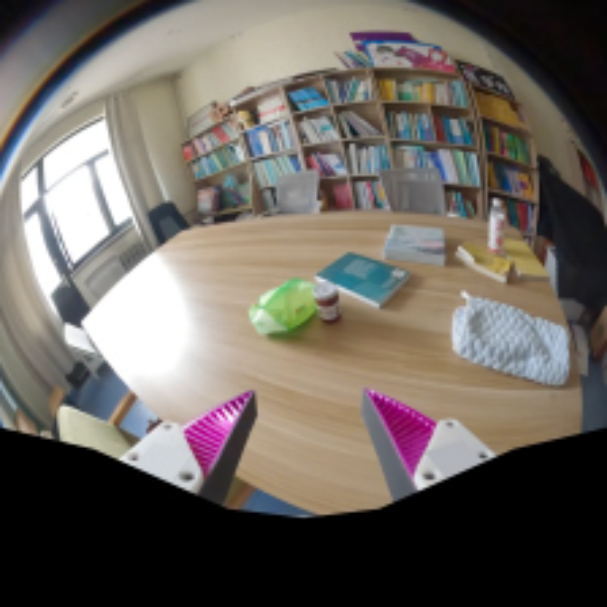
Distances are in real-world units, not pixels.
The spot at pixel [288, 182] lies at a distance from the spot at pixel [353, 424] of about 217.4 centimeters.
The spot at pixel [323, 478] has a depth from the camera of 30.3 centimeters.
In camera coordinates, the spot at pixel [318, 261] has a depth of 84.2 centimeters.
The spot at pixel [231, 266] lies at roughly 98.0 centimeters from the camera.
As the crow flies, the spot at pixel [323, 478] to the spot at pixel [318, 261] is 69.0 centimeters.
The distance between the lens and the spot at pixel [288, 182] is 205.5 centimeters.
